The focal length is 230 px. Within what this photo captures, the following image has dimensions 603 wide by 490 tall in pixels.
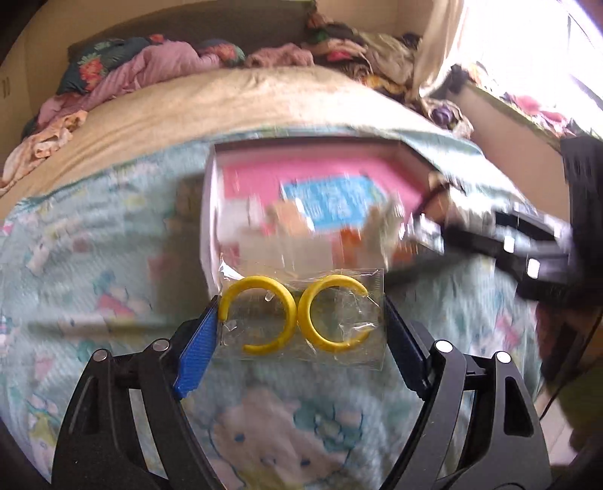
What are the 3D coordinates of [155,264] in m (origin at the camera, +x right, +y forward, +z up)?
(-0.131, 0.179, -0.021)

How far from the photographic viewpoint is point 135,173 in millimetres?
271

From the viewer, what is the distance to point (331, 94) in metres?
0.663

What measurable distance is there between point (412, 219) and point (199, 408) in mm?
243

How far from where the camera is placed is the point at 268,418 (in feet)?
0.378

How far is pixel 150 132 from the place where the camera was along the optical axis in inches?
15.05

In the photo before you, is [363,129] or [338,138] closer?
[338,138]

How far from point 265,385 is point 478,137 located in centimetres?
195.6

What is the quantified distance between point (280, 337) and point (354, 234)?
0.124 meters

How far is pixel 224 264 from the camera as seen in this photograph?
0.544 feet

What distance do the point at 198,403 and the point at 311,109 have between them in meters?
0.597

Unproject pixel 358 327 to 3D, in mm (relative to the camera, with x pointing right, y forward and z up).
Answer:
(27, 102, -41)

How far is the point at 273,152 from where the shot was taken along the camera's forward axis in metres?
0.302

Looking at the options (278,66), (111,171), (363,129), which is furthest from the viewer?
(278,66)

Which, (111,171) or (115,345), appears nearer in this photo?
(115,345)

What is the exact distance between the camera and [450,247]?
0.441 ft

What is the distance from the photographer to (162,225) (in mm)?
207
